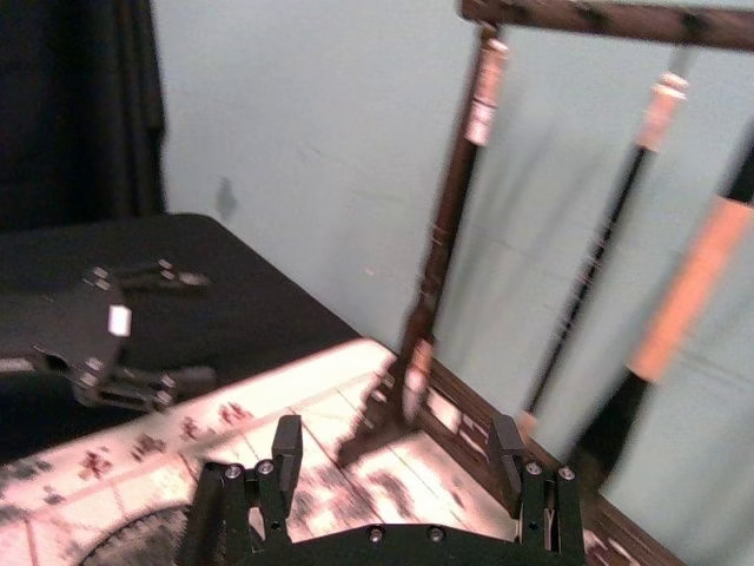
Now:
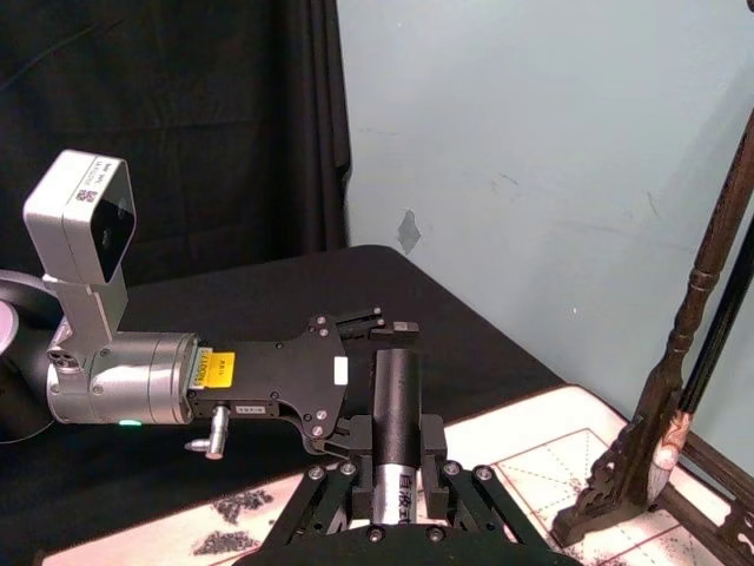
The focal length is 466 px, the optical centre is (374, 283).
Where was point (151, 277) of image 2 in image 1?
out of view
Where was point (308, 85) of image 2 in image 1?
[110, 32]
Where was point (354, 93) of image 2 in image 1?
[166, 49]
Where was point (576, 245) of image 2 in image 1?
[369, 213]
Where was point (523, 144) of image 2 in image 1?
[326, 118]
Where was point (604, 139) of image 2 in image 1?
[389, 118]
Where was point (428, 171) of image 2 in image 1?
[242, 138]
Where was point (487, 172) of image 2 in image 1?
[295, 143]
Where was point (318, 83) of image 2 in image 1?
[124, 32]
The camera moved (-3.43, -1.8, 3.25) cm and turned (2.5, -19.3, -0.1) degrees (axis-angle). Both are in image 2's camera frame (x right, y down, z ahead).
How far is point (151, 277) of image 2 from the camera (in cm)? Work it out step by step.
In image 1: out of view, so can't triangulate
Depth ≈ 89.5 cm
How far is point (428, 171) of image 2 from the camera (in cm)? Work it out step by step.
In image 1: (242, 138)
Lens distortion: small
Corrected for the turn = (242, 138) rotated by (-2.5, 19.3, 0.1) degrees = (403, 165)
Shift in x = 403 - 428 = -25 px
Pixels from centre = 403 - 374 = 29 px
Depth = (focal length * move right - pixels from centre * move ahead) / shift = (466 * (-3.43) - 29 * 3.25) / (-25) = (-1598.38 - 94.25) / (-25) = -1692.63 / (-25) = 67.7 cm
